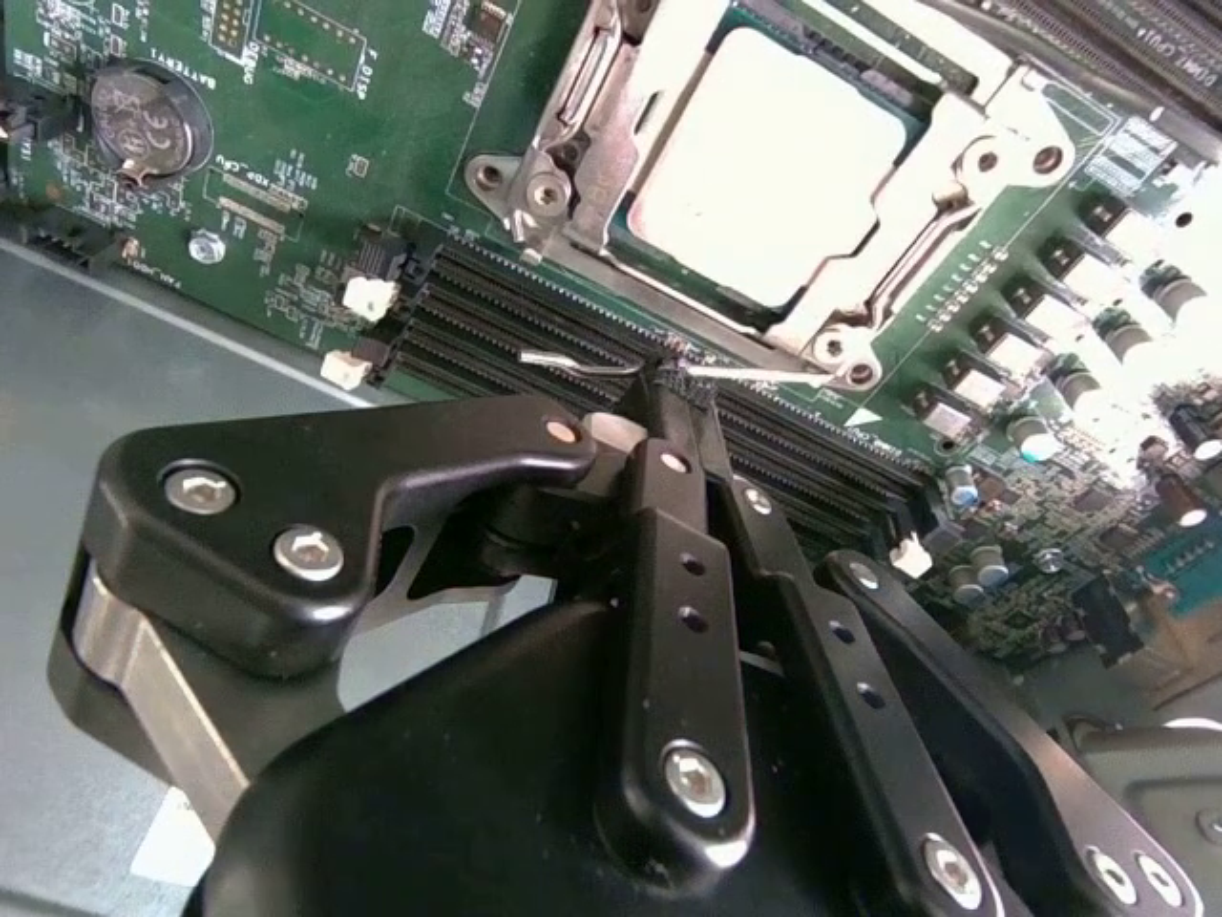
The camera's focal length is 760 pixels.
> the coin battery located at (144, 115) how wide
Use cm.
I'd estimate 2.3 cm.
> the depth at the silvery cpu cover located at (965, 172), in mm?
It's roughly 140 mm from the lens.
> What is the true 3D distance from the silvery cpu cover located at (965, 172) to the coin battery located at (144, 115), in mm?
~160 mm
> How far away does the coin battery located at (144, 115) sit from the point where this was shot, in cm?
Roughly 14.9 cm from the viewpoint.
